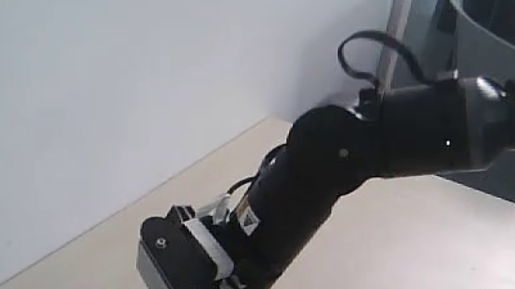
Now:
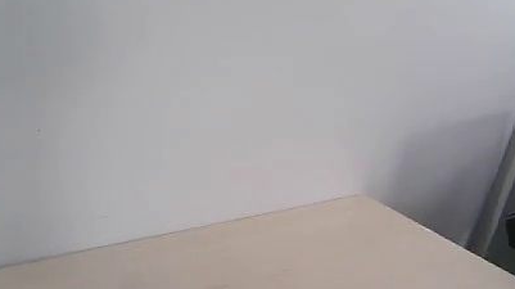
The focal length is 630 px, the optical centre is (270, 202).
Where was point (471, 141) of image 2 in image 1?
[360, 25]
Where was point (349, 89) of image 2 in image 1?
[243, 8]
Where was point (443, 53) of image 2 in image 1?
out of view
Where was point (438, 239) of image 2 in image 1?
hidden
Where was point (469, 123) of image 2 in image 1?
[356, 7]
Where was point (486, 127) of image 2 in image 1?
[370, 6]
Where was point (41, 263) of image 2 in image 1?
out of view
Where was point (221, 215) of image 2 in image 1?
[136, 189]
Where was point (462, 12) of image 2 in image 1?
out of view
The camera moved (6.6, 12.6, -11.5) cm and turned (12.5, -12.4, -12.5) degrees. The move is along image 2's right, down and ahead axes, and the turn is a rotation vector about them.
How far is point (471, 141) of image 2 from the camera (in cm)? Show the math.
Same point in image 1: (360, 25)
Lens distortion: small
With the camera's turn undone = (360, 25) rotated by (-12.5, 12.4, 12.5) degrees = (523, 199)
Disparity in y = 199 - 141 = 58 px
Pixels from centre = 199 - 202 = -3 px
Depth = (focal length · move down - pixels from centre · move ahead) / disparity = (630 · 12.6 - (-3) · (-11.5)) / 58 = (7938 - 34.5) / 58 = 7903.5 / 58 = 136.3 cm
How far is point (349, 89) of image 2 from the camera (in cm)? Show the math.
Same point in image 1: (243, 8)
Lens distortion: small
With the camera's turn undone = (243, 8) rotated by (-12.5, 12.4, 12.5) degrees = (405, 162)
Disparity in y = 162 - 89 = 73 px
Pixels from centre = 162 - 202 = -40 px
Depth = (focal length · move down - pixels from centre · move ahead) / disparity = (630 · 12.6 - (-40) · (-11.5)) / 73 = (7938 - 460) / 73 = 7478 / 73 = 102.4 cm
